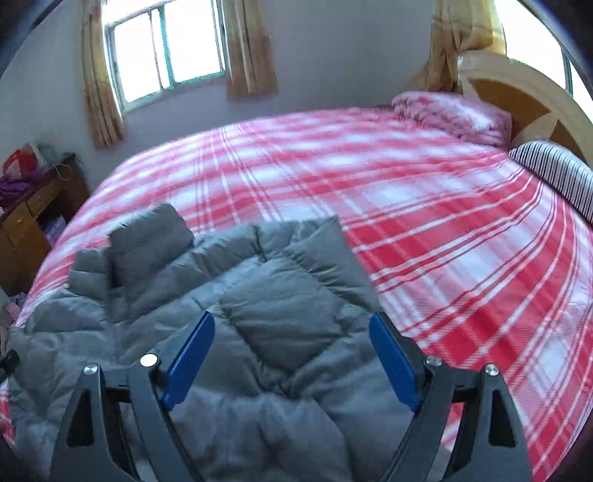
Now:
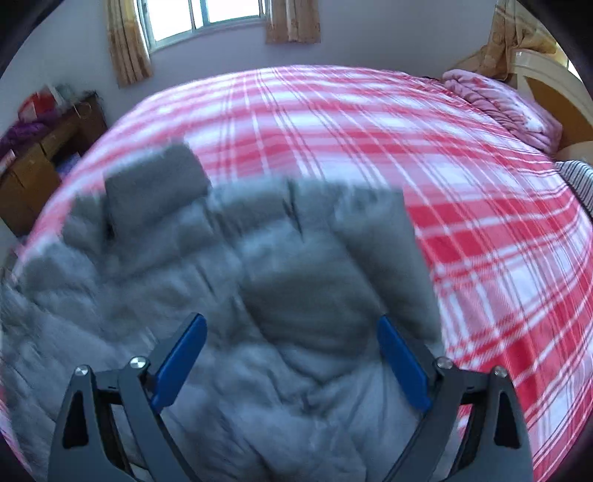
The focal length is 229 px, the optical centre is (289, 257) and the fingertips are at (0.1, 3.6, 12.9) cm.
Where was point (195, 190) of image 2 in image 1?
[184, 242]
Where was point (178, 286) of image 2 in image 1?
[178, 312]
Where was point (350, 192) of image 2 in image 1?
[301, 227]
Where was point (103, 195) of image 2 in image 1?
[106, 250]
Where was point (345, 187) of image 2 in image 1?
[297, 225]
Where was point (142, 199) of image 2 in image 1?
[141, 252]
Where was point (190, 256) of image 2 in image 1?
[186, 292]
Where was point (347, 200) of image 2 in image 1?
[298, 234]
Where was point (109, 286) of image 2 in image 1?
[118, 321]
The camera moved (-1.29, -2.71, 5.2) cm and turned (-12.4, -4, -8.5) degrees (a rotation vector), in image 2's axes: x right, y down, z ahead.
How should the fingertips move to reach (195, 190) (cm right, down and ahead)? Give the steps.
Same point in image 1: (184, 242)
Lens distortion: too large to triangulate
Depth: about 18.1 cm
Right of the camera: about -8.1 cm
Down from the camera: about -5.8 cm
Offset = (right, down, depth) - fingertips = (-8.1, -5.8, 18.1) - (0.1, 3.6, 12.9) = (-8.2, -9.4, 5.2) cm
Is that point where the fingertips would close? no
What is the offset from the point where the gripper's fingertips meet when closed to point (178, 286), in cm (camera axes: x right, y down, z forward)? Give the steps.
Same point in image 1: (178, 312)
Lens distortion: large, but it has little effect on this depth
With the camera's turn undone = (178, 312) rotated by (12.4, 4, 8.5) degrees = (196, 246)
Shift in y = 246 - 286 = -40 px
Pixels from centre = 246 - 257 = -11 px
Depth = (focal length * move down - pixels from centre * move ahead) / shift = (229 * (-2.71) - (-11) * 5.2) / (-40) = (-620.59 - (-57.2)) / (-40) = -563.39 / (-40) = 14.1 cm
Right of the camera: about -7.5 cm
Down from the camera: about 2.0 cm
Offset = (right, down, depth) - fingertips = (-7.5, 2.0, 14.1) - (0.1, 3.6, 12.9) = (-7.6, -1.6, 1.2) cm
Is that point where the fingertips would close? no
